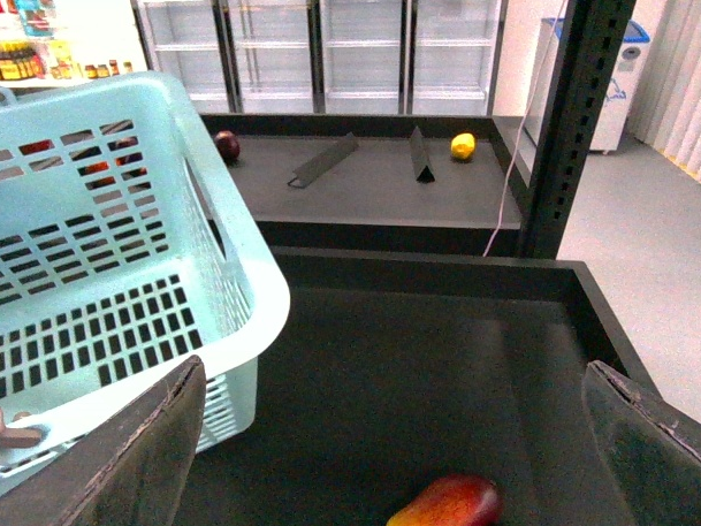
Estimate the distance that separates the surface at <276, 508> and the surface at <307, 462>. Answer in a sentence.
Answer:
The distance separating the surface at <276, 508> and the surface at <307, 462> is roughly 62 mm.
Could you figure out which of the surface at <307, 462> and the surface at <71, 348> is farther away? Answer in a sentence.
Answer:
Between the surface at <307, 462> and the surface at <71, 348>, the one lying at greater depth is the surface at <307, 462>.
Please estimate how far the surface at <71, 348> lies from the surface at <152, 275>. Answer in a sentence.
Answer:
A straight line from the surface at <71, 348> to the surface at <152, 275> would be 101 mm long.
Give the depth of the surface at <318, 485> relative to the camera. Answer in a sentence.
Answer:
The camera is separated from the surface at <318, 485> by 503 mm.
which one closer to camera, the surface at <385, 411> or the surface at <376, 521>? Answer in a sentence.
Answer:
Of the surface at <385, 411> and the surface at <376, 521>, the one in front from the camera's view is the surface at <376, 521>.
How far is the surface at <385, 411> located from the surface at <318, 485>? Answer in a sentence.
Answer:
In the real scene, the surface at <385, 411> and the surface at <318, 485> are separated by 131 mm, point to point.
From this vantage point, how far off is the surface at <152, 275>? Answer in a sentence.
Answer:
Along the camera's viewing axis, the surface at <152, 275> is 480 mm out.
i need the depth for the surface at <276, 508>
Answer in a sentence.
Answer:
Looking through the camera, the surface at <276, 508> is about 481 mm away.
